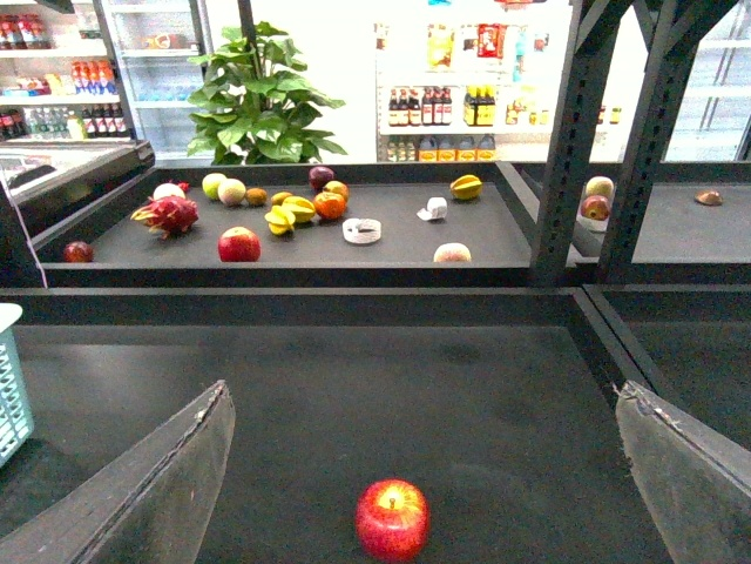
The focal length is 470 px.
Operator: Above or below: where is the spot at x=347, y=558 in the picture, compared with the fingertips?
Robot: below
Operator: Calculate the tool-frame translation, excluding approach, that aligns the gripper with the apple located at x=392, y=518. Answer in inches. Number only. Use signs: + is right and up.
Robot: (0.3, -14.1)
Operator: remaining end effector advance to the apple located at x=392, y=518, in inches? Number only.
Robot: 8.2
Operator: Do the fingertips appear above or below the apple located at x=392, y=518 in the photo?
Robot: above
